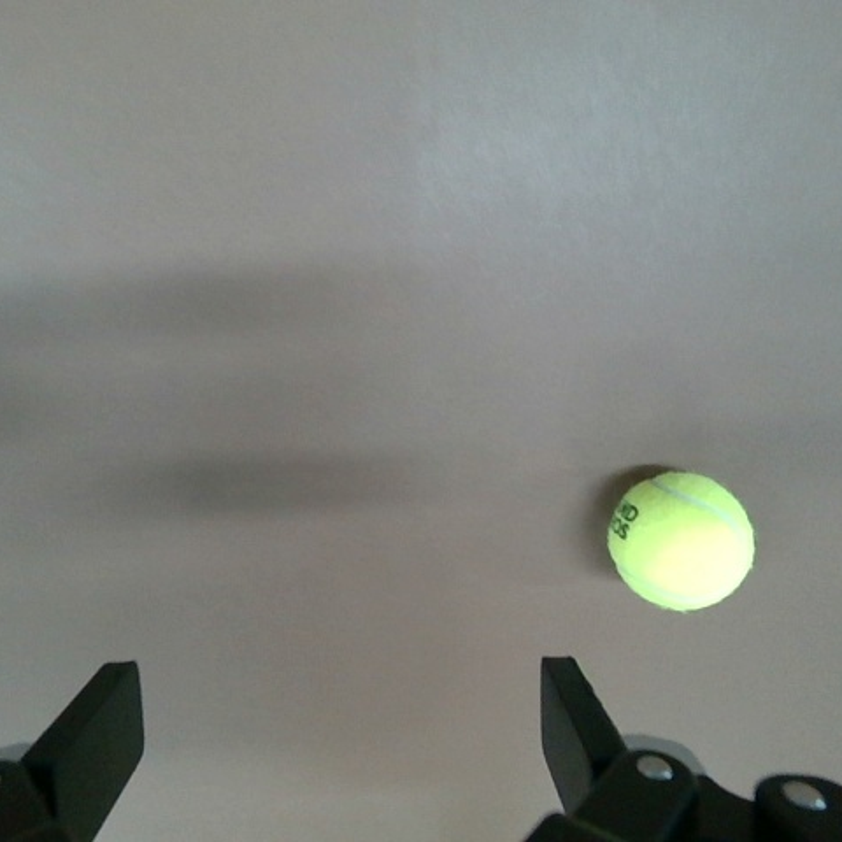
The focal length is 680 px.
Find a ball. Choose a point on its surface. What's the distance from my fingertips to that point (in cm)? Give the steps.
Where the fingertips would meet: pixel (341, 670), depth ≈ 16.4 cm
Ball: pixel (683, 539), depth ≈ 32.3 cm
Ahead = object depth − fingertip depth = 32.3 − 16.4 = 15.9 cm
Right of the fingertips ≈ 15.3 cm
Down from the fingertips ≈ -0.4 cm
Distance = √(ahead² + right² + down²) = √(15.9² + 15.3² + (-0.4)²) = 22.1 cm
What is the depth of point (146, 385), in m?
0.355
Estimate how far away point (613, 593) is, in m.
0.390
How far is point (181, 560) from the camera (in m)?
0.385
